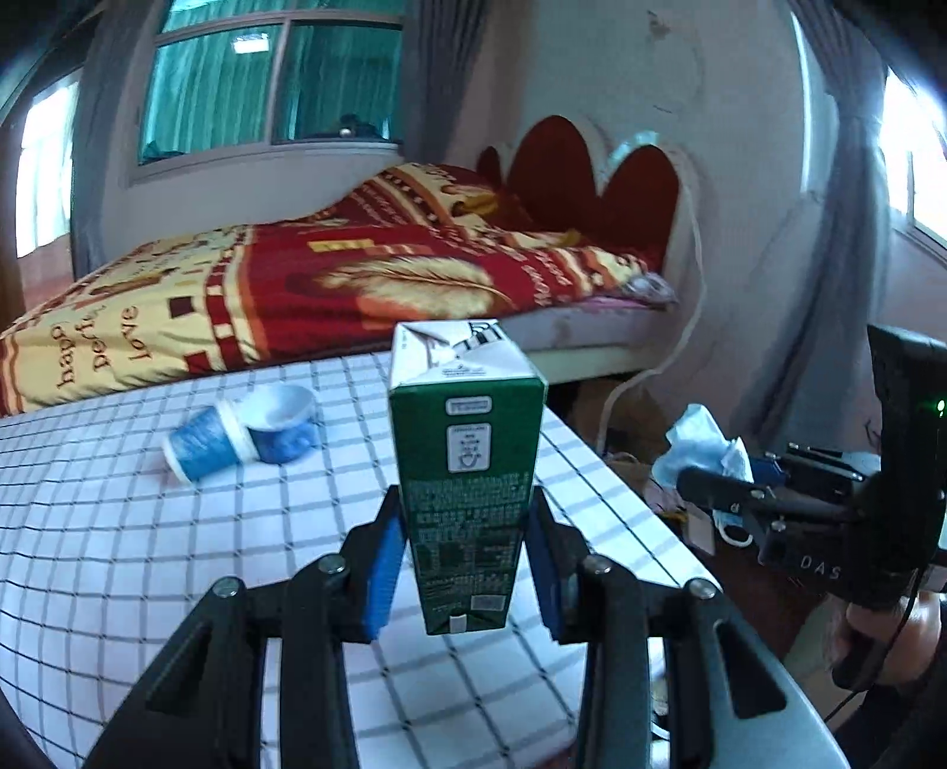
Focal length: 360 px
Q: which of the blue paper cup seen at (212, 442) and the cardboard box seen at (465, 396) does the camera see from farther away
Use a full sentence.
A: Ranking the blue paper cup seen at (212, 442) and the cardboard box seen at (465, 396) by depth, the farther comes out as the blue paper cup.
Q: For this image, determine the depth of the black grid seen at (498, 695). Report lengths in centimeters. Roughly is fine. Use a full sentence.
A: The black grid seen at (498, 695) sits 17cm from the camera.
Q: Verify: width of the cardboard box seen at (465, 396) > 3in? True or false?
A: False
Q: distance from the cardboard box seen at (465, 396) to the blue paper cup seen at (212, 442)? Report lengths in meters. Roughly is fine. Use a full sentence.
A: The cardboard box seen at (465, 396) and the blue paper cup seen at (212, 442) are 0.29m apart.
